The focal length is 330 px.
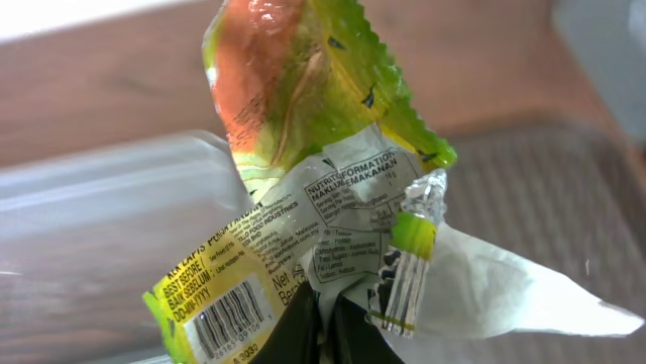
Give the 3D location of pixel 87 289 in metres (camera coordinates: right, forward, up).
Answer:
(-0.200, 0.272, -0.090)

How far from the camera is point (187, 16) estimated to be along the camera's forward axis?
1.191 feet

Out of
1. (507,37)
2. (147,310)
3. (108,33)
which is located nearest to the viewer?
(147,310)

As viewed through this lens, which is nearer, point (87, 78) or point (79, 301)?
point (79, 301)

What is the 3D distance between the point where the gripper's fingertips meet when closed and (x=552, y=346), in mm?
244

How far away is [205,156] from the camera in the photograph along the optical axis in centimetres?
30.7

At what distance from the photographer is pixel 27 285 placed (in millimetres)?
276

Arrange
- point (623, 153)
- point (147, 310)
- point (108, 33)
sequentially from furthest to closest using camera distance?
point (108, 33) → point (623, 153) → point (147, 310)

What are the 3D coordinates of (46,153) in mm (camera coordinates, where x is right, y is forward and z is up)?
(-273, 318, 28)

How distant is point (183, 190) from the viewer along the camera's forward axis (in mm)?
294

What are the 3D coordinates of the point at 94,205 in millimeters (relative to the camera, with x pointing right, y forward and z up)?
(-210, 295, -21)

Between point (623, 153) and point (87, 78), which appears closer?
point (623, 153)

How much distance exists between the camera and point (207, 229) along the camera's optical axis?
28.5 cm

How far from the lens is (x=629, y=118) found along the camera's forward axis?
0.286 metres

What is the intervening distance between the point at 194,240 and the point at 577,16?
1.352ft

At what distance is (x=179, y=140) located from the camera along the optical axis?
0.316 m

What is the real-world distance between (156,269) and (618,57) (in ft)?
1.438

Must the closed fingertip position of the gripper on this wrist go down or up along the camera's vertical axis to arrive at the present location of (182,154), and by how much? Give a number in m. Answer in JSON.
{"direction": "up", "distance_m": 0.060}

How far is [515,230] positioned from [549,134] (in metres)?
0.097

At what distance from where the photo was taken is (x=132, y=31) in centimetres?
36.0

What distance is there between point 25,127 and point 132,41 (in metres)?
0.138

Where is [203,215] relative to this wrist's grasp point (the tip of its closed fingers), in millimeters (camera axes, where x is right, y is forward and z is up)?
(-107, 193, 4)

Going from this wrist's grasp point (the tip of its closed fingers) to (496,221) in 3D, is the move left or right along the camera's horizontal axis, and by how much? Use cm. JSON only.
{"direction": "right", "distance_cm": 14.4}

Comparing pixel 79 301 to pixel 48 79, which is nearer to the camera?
pixel 79 301

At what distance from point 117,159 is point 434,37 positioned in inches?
13.31

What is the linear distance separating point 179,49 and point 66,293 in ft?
0.840

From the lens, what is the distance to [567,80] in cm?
31.7
